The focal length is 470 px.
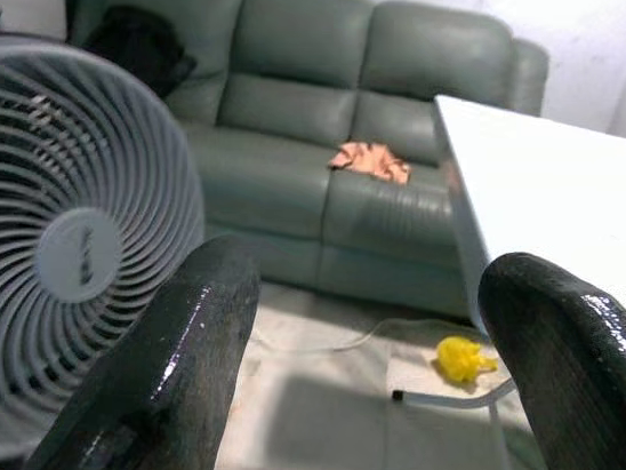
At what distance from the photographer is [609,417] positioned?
2.34 inches

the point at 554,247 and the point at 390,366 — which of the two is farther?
the point at 390,366

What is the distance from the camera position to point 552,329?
0.073m

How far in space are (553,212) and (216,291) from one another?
1.502 feet

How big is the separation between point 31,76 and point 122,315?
0.568ft

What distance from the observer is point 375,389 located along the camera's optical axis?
1.241 m

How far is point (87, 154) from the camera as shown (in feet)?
1.049

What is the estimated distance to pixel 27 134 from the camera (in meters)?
0.285

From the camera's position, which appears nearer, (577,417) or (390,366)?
(577,417)

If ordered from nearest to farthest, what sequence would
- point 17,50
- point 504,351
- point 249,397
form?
point 504,351 < point 17,50 < point 249,397

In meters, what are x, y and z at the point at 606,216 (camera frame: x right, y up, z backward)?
(0.302, 0.019, -0.466)

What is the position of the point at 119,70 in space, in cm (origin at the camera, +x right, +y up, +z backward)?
(-13.0, 11.1, -32.0)

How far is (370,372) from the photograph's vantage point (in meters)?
1.294

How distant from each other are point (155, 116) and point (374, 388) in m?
1.056

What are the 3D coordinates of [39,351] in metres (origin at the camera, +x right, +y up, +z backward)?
(-0.176, -0.075, -0.313)

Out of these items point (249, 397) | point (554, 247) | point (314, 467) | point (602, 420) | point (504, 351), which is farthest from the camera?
point (249, 397)

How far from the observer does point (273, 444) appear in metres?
1.060

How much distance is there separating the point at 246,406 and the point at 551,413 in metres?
1.161

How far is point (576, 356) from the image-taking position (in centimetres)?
6.6

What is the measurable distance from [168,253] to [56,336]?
100 millimetres

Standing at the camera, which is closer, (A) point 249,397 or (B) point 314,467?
(B) point 314,467

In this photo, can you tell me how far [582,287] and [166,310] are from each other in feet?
0.218

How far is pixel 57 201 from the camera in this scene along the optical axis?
305mm
